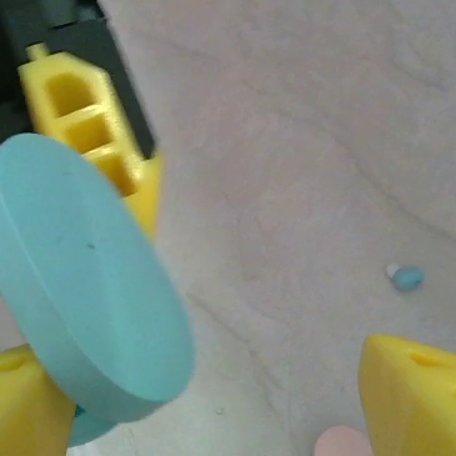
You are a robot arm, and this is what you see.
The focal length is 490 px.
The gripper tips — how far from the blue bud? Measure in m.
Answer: 0.331 m
